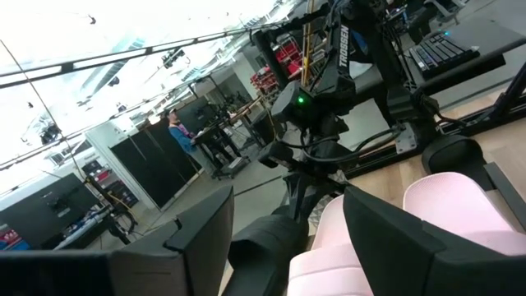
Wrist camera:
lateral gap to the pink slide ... right: 18 cm
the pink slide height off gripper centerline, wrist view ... down: 9 cm
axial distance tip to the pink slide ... 14 cm
